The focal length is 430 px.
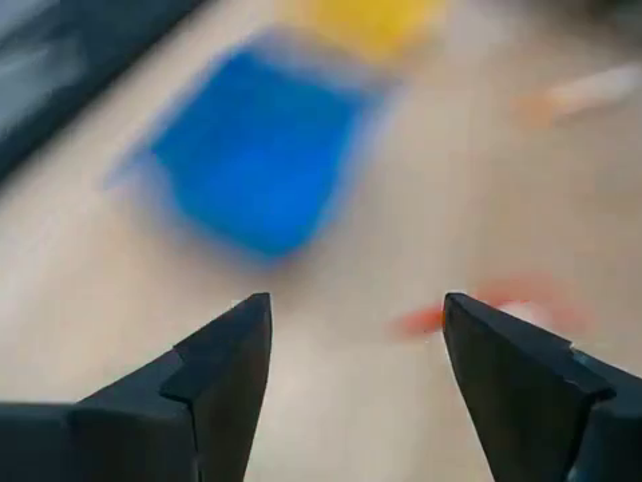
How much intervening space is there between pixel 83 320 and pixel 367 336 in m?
0.169

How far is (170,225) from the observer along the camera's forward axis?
29.1cm

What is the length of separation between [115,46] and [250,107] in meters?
0.118

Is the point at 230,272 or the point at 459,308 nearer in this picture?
the point at 459,308

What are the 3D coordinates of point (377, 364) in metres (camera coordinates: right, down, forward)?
(0.035, 0.076, 0.266)

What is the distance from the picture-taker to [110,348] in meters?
0.244

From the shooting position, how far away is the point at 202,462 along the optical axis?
61 millimetres

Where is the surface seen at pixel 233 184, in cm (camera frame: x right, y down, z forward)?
(-6.3, -4.1, 31.5)

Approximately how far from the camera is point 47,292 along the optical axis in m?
0.254

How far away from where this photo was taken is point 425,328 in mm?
283

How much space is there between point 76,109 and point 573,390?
0.359 meters

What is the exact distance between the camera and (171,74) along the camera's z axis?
0.364 m

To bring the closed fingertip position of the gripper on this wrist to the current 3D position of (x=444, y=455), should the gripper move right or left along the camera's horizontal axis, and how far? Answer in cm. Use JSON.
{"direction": "right", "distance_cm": 6.1}

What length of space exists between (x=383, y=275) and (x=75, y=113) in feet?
0.840

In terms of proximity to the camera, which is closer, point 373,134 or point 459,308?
point 459,308

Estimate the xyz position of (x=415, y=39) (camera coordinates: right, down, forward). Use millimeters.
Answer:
(99, -210, 453)

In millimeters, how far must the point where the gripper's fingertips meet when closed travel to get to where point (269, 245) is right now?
164

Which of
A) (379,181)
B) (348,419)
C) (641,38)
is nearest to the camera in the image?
(348,419)

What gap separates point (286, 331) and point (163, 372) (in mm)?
204

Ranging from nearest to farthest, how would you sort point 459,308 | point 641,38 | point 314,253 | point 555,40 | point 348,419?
point 459,308
point 348,419
point 314,253
point 555,40
point 641,38

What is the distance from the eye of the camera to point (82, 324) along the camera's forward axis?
0.811 ft

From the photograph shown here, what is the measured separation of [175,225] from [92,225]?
5.2cm

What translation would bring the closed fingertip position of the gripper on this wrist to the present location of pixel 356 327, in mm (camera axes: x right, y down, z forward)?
(13, 35, 167)

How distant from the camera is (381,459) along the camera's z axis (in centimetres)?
23.8

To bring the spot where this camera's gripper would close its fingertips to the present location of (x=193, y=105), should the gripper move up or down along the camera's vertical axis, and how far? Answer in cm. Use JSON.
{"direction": "up", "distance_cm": 11.1}

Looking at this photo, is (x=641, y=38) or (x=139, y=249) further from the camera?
(x=641, y=38)

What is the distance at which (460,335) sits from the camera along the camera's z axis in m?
0.097
